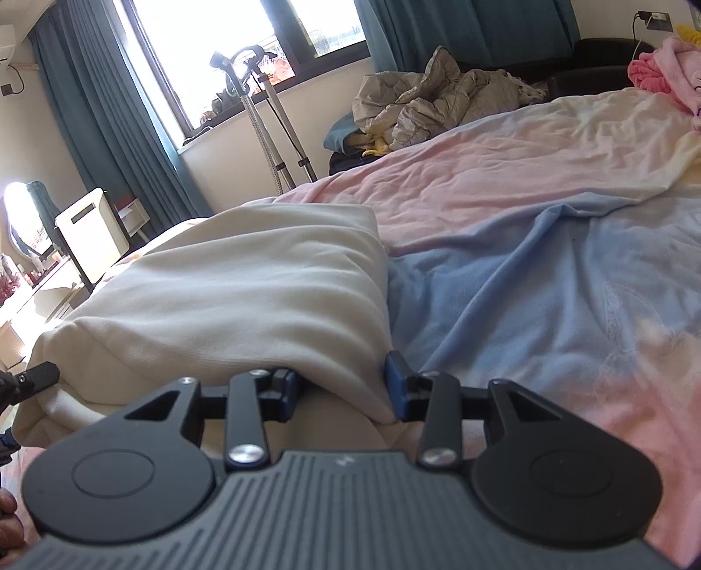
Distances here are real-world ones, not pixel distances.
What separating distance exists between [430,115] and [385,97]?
0.864 feet

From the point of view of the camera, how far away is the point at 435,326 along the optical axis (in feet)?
0.707

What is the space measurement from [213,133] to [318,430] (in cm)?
181.7

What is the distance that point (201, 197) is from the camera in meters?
1.730

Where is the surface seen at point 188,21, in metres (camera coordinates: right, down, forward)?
(-0.914, -1.536, 1.300)

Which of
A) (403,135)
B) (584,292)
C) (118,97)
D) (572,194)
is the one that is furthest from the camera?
(118,97)

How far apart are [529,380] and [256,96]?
1.670m

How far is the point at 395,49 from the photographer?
120.6 cm

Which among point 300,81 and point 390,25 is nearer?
point 390,25

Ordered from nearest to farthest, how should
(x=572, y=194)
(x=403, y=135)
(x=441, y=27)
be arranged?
(x=572, y=194), (x=403, y=135), (x=441, y=27)

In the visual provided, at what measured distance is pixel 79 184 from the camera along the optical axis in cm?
151.1

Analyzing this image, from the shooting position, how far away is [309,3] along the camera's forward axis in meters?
1.273

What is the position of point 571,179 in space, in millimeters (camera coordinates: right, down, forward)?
(259, -117, 294)

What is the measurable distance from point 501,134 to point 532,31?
1.469 metres

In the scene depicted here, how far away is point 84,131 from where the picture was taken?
1.371 meters

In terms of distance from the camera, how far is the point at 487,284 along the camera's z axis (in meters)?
0.207

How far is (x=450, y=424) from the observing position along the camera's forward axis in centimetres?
6.9

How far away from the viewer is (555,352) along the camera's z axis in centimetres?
15.2

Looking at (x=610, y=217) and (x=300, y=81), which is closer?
(x=610, y=217)

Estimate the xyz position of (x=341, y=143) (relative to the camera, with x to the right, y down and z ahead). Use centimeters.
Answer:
(-1.0, -58.1, 128.7)

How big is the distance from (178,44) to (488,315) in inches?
85.11

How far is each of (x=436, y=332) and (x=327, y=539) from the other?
0.186 metres

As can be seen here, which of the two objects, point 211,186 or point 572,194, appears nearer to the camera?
point 572,194
